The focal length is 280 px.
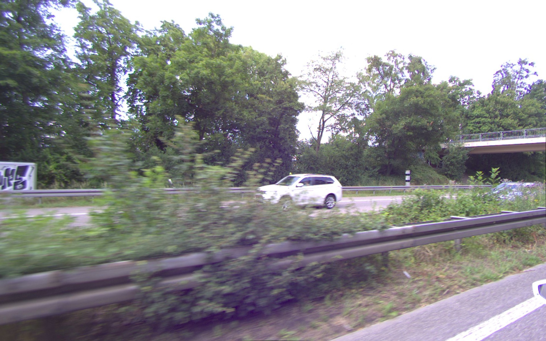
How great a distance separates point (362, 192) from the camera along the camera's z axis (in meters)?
22.7

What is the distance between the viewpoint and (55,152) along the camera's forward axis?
15.5 meters

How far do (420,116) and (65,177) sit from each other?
27.6m

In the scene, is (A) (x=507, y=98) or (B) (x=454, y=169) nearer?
(B) (x=454, y=169)

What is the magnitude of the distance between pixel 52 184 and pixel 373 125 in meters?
25.4

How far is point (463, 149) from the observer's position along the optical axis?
36.1m

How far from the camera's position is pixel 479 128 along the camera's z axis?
42348 mm

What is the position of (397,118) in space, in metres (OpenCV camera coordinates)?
(11.36, -4.85, 25.87)

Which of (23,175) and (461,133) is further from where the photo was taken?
(461,133)

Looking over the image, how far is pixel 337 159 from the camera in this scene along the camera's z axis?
25974 mm

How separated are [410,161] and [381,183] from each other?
1037cm

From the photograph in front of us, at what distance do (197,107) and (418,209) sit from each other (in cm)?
1432

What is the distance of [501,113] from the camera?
138ft

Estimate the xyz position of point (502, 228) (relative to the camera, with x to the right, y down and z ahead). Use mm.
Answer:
(5054, 1183, 6214)

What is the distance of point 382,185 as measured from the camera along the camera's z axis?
24217 millimetres

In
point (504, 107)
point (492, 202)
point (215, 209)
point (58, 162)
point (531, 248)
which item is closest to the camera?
point (215, 209)

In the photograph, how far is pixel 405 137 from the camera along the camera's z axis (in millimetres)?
31437

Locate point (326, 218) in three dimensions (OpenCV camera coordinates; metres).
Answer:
(0.67, 0.57, 3.62)

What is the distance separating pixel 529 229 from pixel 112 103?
29154mm

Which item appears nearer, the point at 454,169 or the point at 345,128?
the point at 345,128

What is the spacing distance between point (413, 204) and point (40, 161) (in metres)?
17.7

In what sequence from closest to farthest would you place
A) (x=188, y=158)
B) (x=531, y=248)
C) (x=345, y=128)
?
(x=188, y=158)
(x=531, y=248)
(x=345, y=128)

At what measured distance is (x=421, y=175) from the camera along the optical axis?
108ft
